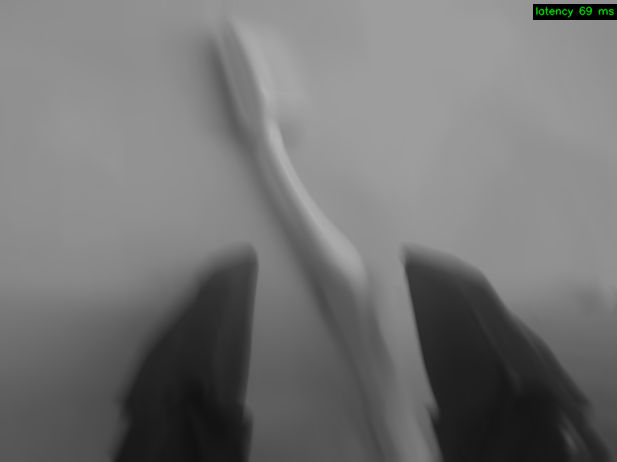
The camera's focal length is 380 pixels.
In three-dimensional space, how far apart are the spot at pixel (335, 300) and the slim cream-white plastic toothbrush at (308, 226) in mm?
23
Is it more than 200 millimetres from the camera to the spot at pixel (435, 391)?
no
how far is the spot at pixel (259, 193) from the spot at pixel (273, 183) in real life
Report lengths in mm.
5
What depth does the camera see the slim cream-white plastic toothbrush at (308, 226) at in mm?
111
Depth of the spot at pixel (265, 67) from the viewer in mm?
116
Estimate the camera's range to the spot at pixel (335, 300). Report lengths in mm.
107
